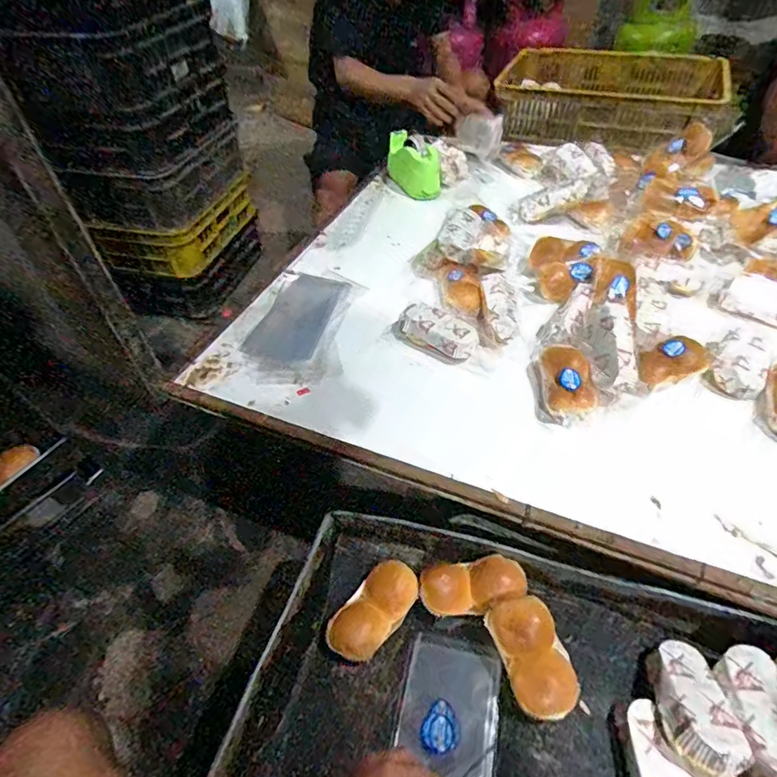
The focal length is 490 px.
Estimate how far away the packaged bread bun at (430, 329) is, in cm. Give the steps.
Edge pixels: (399, 315), (473, 353)
Physical size ≈ 14.7 cm
Size in pixels = √((473 − 399)² + (353 − 315)²) = 83 px
Depth = focal length × physical size ÷ size in pixels = 490 × 14.7 ÷ 83 = 86.8 cm
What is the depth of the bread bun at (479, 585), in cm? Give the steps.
Edge pixels: (419, 596), (526, 578)
Physical size ≈ 15.2 cm
Size in pixels = √((526 − 419)² + (596 − 578)²) = 109 px
Depth = focal length × physical size ÷ size in pixels = 490 × 15.2 ÷ 109 = 68.3 cm
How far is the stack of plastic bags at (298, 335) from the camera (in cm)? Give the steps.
Edge pixels: (261, 380), (355, 287)
Physical size ≈ 25.4 cm
Size in pixels = √((355 − 261)² + (380 − 287)²) = 132 px
Depth = focal length × physical size ÷ size in pixels = 490 × 25.4 ÷ 132 = 94.3 cm
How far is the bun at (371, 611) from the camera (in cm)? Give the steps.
Edge pixels: (411, 568), (337, 656)
Physical size ≈ 15.7 cm
Size in pixels = √((411 − 337)² + (656 − 568)²) = 115 px
Depth = focal length × physical size ÷ size in pixels = 490 × 15.7 ÷ 115 = 66.9 cm
